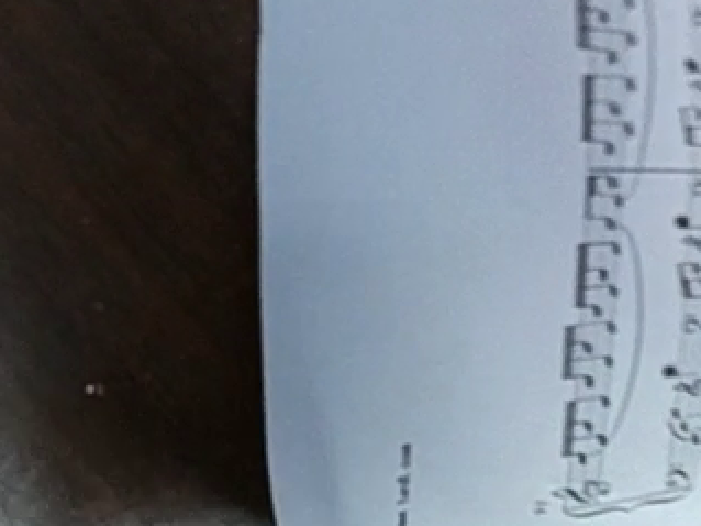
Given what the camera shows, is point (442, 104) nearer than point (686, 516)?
Yes

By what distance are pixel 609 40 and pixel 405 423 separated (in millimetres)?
65

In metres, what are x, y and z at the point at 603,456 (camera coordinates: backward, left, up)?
(-0.116, -0.042, -0.032)

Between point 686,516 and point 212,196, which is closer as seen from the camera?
point 212,196

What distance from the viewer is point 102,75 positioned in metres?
0.089

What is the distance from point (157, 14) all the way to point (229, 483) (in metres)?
0.066

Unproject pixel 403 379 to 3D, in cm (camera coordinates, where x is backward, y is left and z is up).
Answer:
(-10.6, -0.8, -1.7)

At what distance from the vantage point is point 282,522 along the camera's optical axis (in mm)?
106

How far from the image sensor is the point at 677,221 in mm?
111

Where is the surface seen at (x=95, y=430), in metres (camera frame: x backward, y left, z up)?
(-0.098, 0.036, -0.024)

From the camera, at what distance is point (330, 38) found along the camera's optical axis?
0.094 meters

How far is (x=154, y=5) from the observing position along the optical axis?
0.292 feet

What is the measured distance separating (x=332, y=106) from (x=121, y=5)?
0.031 m

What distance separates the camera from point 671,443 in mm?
119

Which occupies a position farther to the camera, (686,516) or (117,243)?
(686,516)

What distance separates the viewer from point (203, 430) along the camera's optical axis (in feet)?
0.333

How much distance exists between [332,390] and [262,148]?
0.116 ft

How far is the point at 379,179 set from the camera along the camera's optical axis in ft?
0.327

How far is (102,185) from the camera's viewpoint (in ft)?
0.302

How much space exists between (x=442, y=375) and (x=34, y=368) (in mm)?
58
